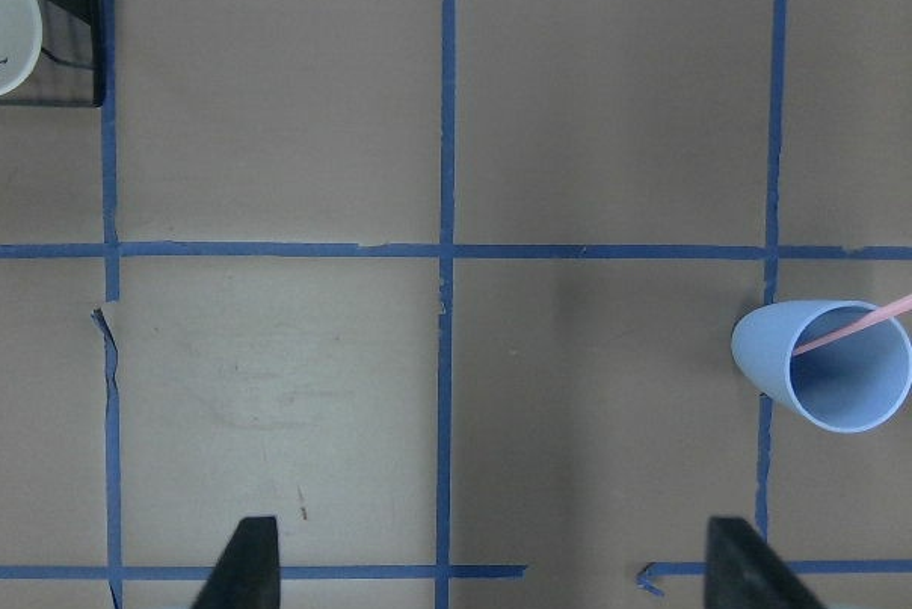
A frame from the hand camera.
Question: Along the approach axis only, how far from the fingertips to the cup near (x=849, y=384)? Use cm. Tell me briefly.
Answer: 30.7 centimetres from the fingertips.

Question: Am I to the right of the cup near (x=849, y=384), meaning I should slide left? (Y/N)
Answer: N.

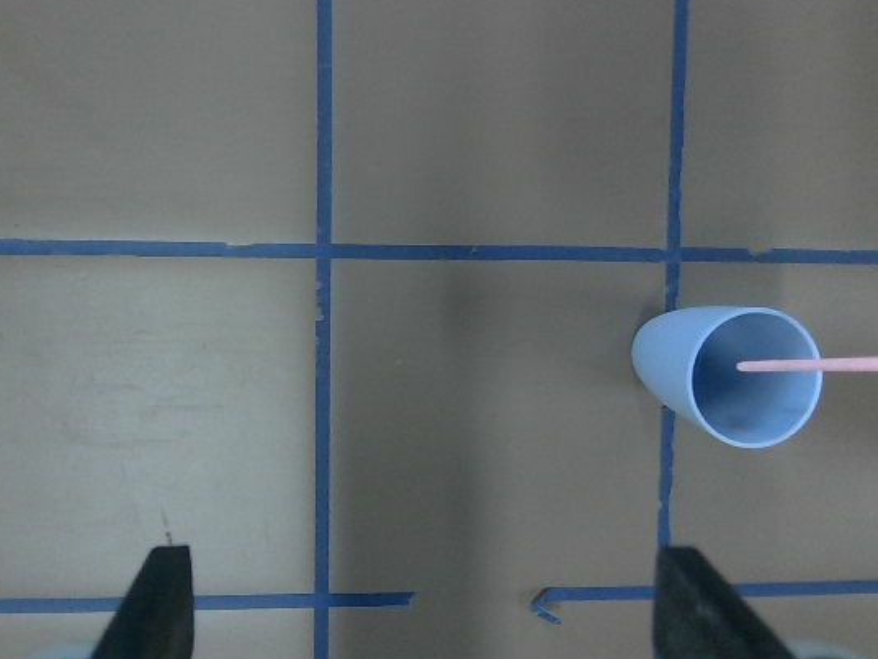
Question: Along the approach axis only, how far from the fingertips to the cup near (x=687, y=350)? Use cm. Tell me briefly.
Answer: 27.7 centimetres from the fingertips.

Question: Am I to the right of the cup near (x=687, y=350), meaning I should slide left? (Y/N)
Answer: N.

